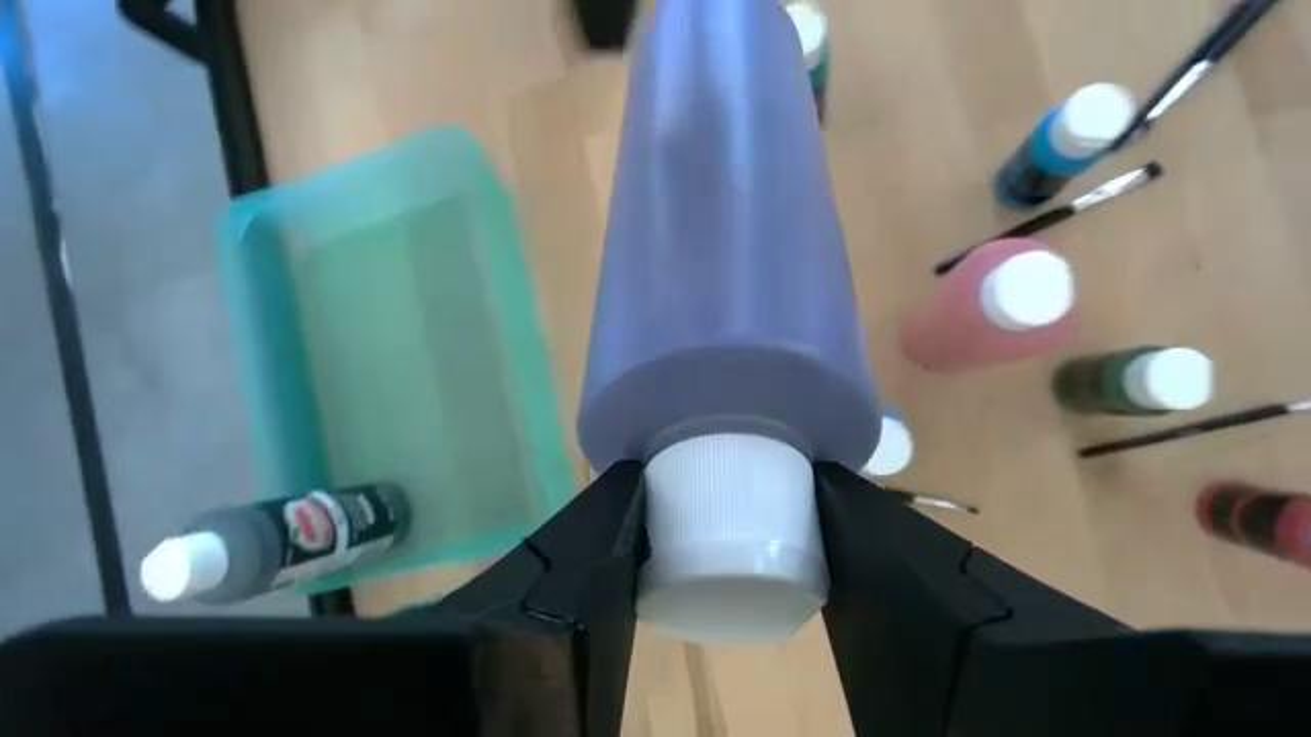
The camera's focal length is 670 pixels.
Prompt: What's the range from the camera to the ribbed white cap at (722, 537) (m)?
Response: About 0.084 m

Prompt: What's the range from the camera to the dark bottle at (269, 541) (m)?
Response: About 0.336 m

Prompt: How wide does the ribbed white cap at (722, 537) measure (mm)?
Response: About 23 mm

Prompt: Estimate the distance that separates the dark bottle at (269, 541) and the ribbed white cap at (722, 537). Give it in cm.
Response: About 33.3 cm

